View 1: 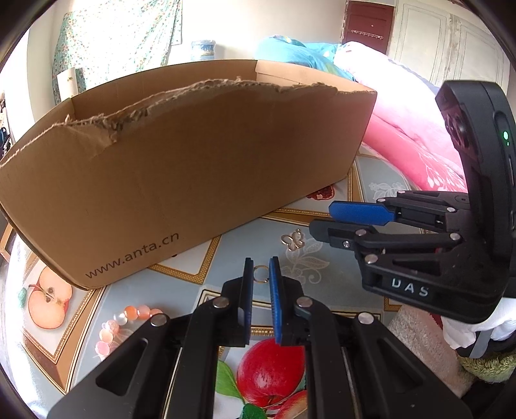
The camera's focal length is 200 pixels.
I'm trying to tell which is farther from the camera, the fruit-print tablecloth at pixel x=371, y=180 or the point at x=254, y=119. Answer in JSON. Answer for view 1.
{"value": "fruit-print tablecloth at pixel x=371, y=180"}
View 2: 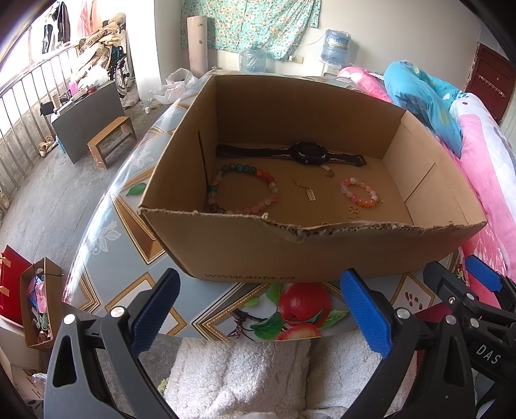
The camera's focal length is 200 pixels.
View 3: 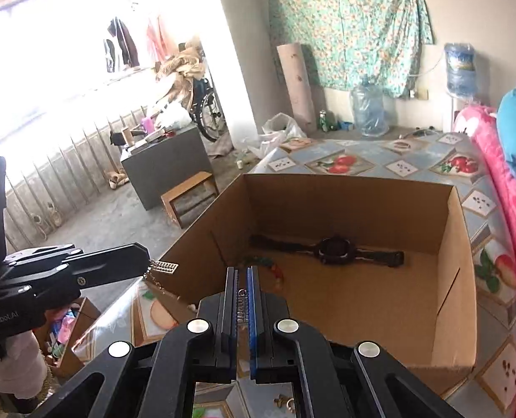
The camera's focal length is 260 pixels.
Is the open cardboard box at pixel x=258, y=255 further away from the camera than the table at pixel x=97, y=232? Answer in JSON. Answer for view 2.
{"value": false}
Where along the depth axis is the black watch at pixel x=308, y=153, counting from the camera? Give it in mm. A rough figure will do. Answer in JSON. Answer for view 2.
{"value_mm": 270}
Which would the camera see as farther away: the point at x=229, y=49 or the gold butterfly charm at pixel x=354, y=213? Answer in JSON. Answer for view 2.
{"value": "point at x=229, y=49"}
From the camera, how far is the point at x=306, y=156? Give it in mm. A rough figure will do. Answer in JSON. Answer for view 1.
{"value_mm": 147}
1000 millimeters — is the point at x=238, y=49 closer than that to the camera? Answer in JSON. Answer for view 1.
{"value": false}
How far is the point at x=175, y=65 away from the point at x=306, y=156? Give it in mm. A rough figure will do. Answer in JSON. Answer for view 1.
{"value_mm": 226}
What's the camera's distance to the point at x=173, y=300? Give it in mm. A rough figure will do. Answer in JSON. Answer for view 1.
{"value_mm": 115}
